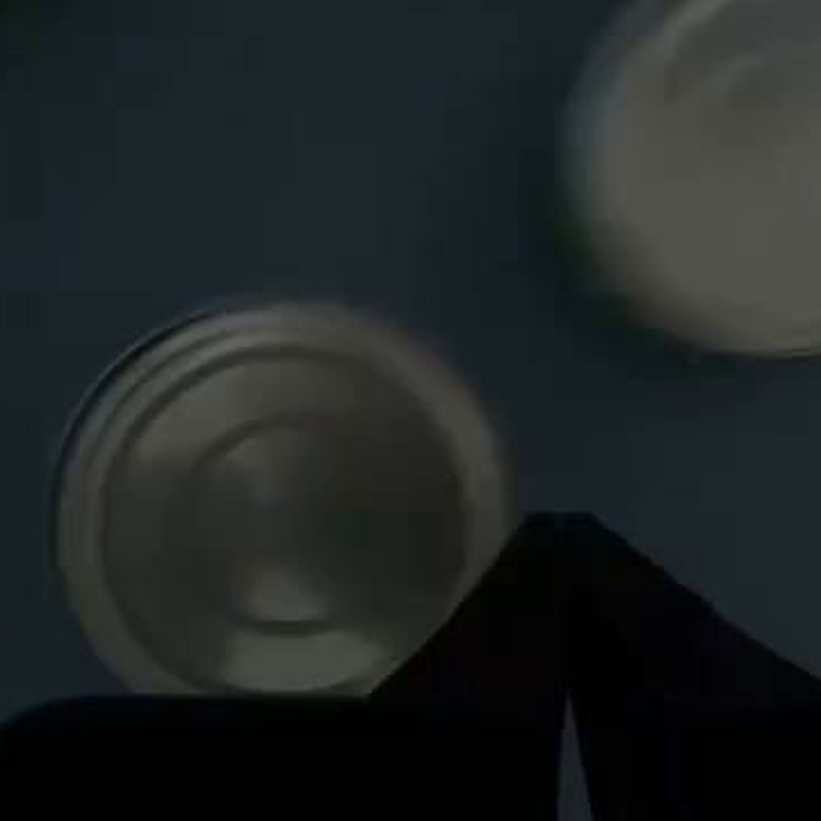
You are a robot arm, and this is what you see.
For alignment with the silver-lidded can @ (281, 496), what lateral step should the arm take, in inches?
2 to the left

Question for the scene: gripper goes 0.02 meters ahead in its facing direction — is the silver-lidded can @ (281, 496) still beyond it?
Yep

